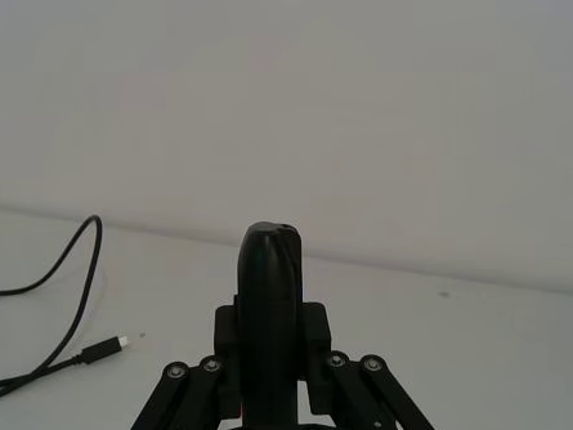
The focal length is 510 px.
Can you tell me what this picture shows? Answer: A black robot gripper reaches over a pale surface in front of a plain light wall, with a cable lying off to the left.
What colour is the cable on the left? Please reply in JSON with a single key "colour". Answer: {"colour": "black"}
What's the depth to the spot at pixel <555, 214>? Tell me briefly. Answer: Close to 54.2 cm.
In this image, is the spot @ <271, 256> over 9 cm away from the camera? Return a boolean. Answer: True
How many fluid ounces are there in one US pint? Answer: 16 US fluid ounces
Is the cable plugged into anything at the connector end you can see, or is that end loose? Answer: The visible connector end is loose and not plugged into anything.
